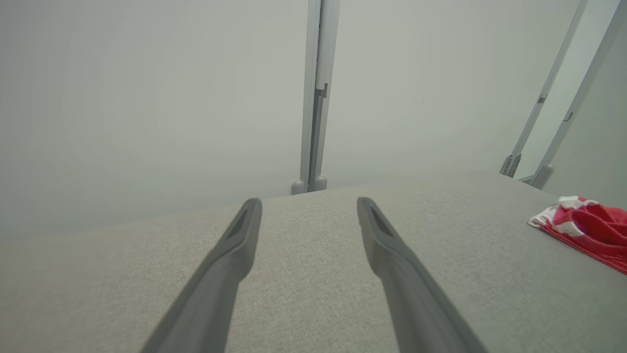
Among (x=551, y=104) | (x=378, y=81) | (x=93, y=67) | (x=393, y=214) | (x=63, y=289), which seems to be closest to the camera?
(x=63, y=289)

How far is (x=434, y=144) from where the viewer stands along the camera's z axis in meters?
0.848

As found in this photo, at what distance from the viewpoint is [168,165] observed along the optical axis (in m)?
0.529

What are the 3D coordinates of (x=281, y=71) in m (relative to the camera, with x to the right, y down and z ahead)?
(-0.071, -0.259, 0.536)

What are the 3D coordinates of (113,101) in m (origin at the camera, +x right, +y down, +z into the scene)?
(-0.369, -0.159, 0.433)

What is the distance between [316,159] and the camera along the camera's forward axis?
0.699 m

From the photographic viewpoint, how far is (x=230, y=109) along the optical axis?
1.732ft

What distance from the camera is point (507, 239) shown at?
30.4cm

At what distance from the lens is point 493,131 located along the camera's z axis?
3.089ft

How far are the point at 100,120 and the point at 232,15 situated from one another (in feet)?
1.039

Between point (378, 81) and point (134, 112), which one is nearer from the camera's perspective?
point (134, 112)

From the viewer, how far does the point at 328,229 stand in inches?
11.95

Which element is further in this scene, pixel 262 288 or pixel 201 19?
pixel 201 19

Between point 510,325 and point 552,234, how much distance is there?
205mm

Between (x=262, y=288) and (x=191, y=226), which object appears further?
(x=191, y=226)

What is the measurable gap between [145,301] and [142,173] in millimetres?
404

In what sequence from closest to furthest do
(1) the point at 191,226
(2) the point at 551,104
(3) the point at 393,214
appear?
(1) the point at 191,226
(3) the point at 393,214
(2) the point at 551,104

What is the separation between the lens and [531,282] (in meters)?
0.243

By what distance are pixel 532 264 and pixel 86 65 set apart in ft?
2.354

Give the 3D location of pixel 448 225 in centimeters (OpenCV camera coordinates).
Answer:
(18.4, 5.2, 32.5)

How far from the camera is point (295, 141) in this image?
24.99 inches

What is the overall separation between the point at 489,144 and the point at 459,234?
887 millimetres

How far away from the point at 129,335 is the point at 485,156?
4.004 feet
